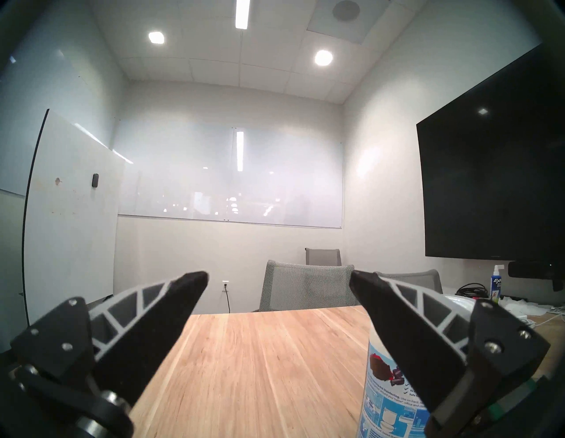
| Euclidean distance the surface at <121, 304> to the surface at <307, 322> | 29.4 inches |
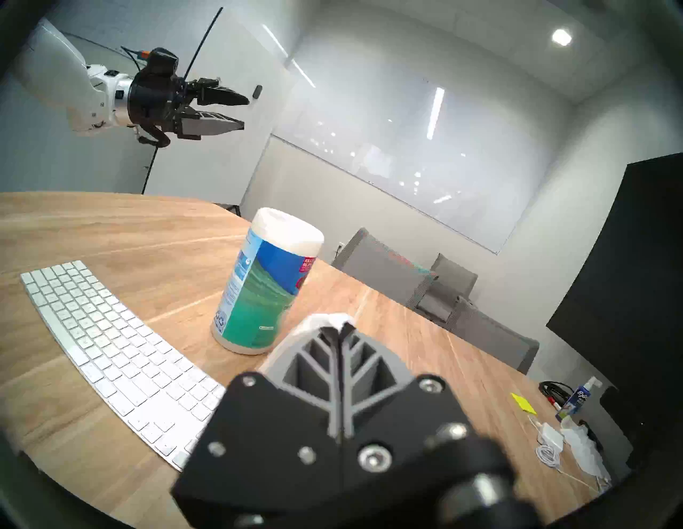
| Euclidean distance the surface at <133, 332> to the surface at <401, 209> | 102.1 inches |
